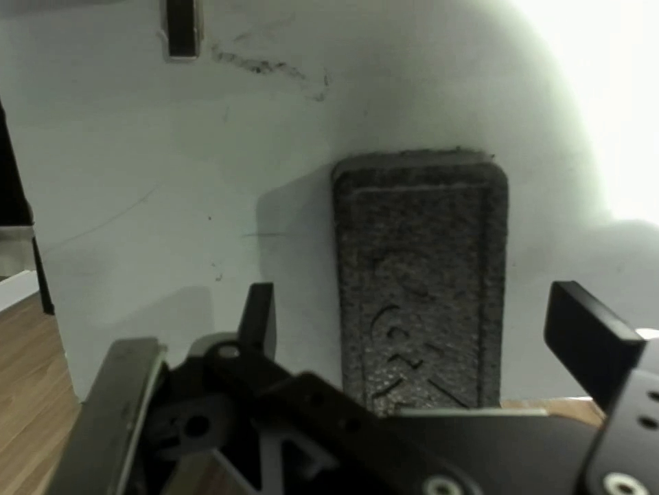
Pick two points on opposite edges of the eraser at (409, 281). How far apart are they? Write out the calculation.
True span: about 4.7 cm
Edge pixels: (337, 285), (505, 276)
Span in pixels = sqrt((505 - 337)^2 + (285 - 276)^2) = 168 px
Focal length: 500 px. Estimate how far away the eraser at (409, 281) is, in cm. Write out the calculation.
Depth = focal length * true span / span in pixels = 500 * 4.7 / 168 = 14.0 cm
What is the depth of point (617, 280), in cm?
17.4
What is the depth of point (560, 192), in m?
0.168
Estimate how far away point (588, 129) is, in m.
0.162
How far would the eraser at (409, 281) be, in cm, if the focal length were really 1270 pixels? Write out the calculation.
Depth = focal length * true span / span in pixels = 1270 * 4.7 / 168 = 35.5 cm
